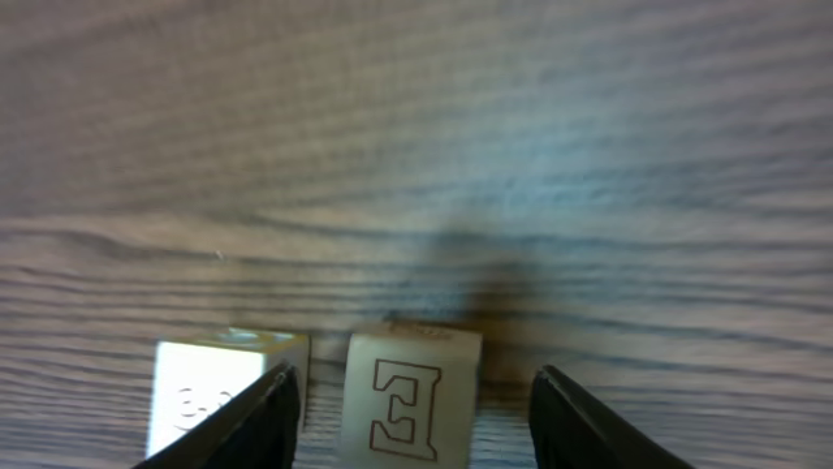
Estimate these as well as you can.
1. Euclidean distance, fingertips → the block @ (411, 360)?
6 millimeters
